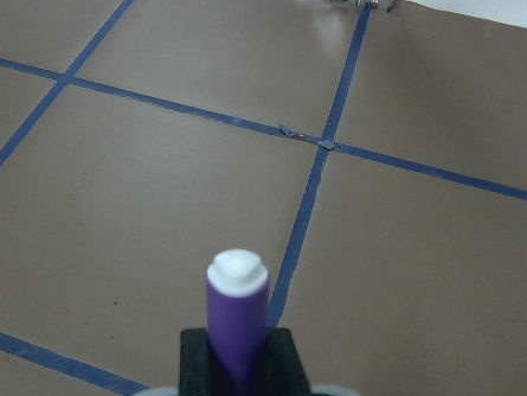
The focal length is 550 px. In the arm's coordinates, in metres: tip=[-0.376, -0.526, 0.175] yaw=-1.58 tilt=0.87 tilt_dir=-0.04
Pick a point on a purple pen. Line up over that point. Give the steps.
Purple pen: pixel (238, 275)
Spot straight below the gripper: (235, 362)
Error right in the image: about -0.003 m
Error up in the image: about 0.002 m
Image right, in the arm's axes = (cos(yaw), sin(yaw)) = (cos(-1.58), sin(-1.58)) = (-0.009, -1.000)
Image up, in the arm's axes = (-sin(yaw), cos(yaw)) = (1.000, -0.009)
Move = error right * image right + error up * image up = -0.003 * (-0.009, -1.000) + 0.002 * (1.000, -0.009) = (0.002, 0.003) m
Goal = tip + move = (-0.376, -0.526) + (0.002, 0.003) = (-0.374, -0.523) m
Distance to move = sqrt(0.002^2 + 0.003^2) = 0.004 m
Lined up to begin with (within 0.02 m)? 0.004 < 0.02, so yes
